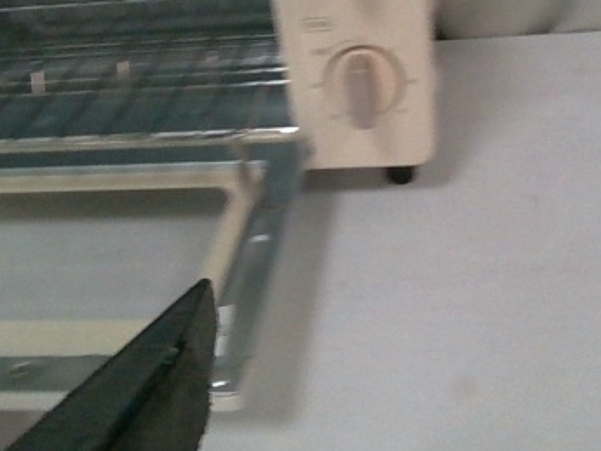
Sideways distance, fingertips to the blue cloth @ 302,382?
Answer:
not in frame
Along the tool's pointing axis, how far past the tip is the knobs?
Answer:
~8.5in
